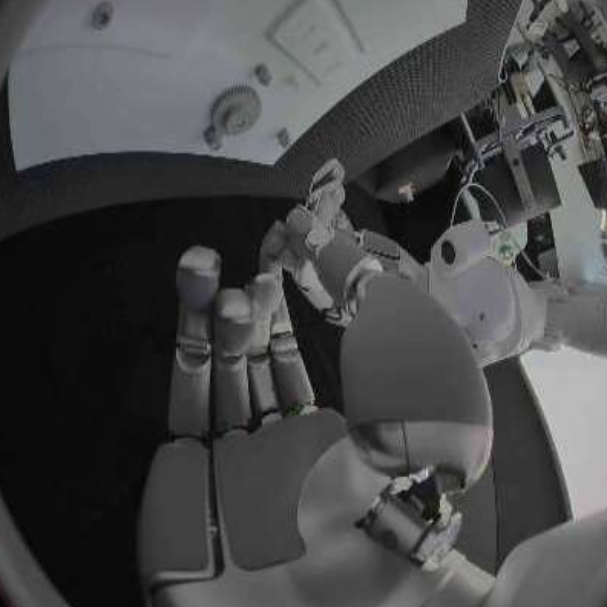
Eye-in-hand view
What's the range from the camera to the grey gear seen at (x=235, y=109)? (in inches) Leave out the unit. 7.3
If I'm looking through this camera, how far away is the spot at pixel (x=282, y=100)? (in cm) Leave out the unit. 22.1
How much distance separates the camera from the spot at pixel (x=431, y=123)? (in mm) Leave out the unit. 431
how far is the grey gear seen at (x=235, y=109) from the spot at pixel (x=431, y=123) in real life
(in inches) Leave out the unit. 22.2
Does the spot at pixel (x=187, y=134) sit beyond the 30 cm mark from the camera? nope
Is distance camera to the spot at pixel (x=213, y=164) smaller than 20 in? yep
